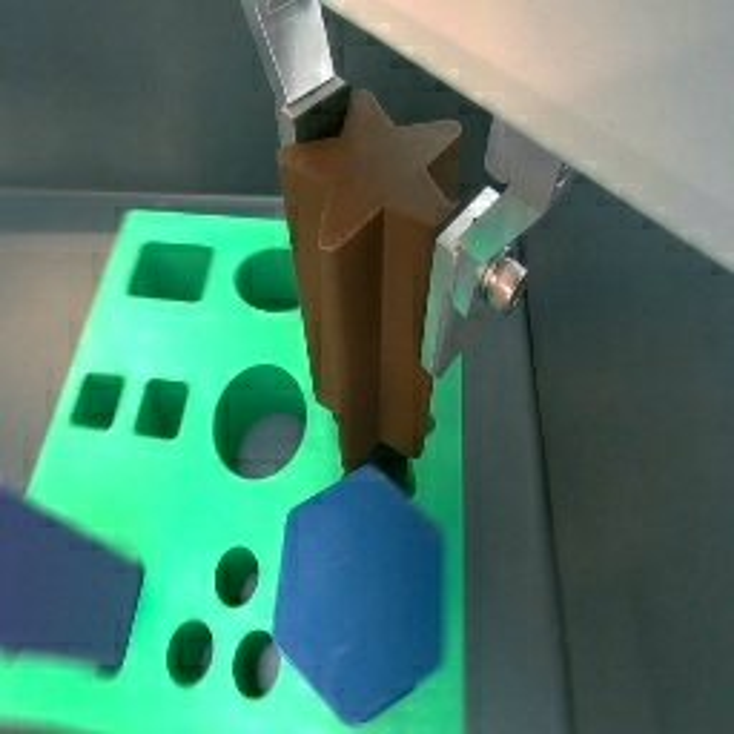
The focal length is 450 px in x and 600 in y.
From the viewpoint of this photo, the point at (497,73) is 7 cm away.
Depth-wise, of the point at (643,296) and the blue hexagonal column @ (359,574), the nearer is the blue hexagonal column @ (359,574).
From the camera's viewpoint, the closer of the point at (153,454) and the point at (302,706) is the point at (302,706).
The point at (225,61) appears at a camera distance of 32 cm.
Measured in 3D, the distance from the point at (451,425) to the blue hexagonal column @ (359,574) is 14 cm.
